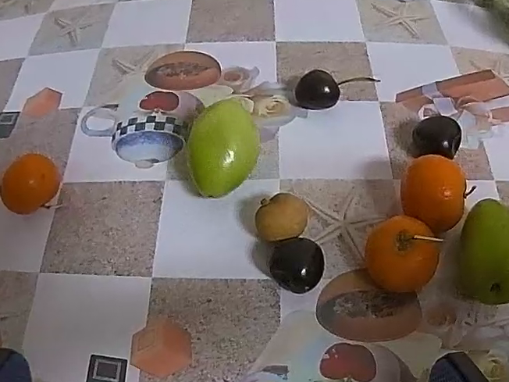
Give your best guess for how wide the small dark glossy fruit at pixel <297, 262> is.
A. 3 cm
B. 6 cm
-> A
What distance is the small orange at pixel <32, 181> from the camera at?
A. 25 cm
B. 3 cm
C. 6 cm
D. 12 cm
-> A
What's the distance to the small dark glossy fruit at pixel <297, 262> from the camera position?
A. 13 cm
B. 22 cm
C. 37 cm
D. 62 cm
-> B
